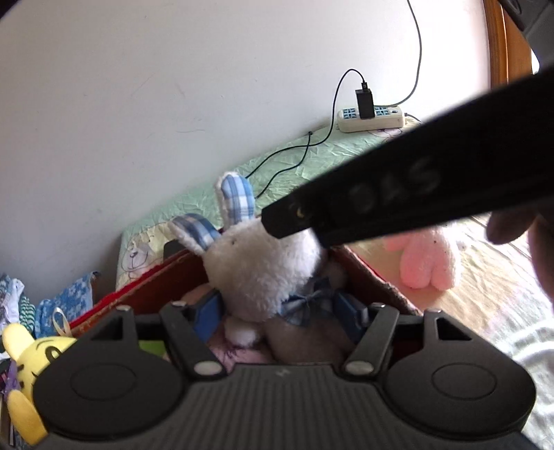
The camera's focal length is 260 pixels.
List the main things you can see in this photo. There is a black gripper, a box of plush toys, a yellow plush, a pink plush, and a white power strip with cables.
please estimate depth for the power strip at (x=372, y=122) 0.545 meters.
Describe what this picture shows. A black gripper reaches over a red-edged box of plush toys on a bed-like surface, with a white long-eared plush on top, other plush toys nearby and a power strip by the wall.
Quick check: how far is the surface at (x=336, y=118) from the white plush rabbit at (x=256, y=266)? 0.616 meters.
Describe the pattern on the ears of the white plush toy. The ears have blue and white stripes.
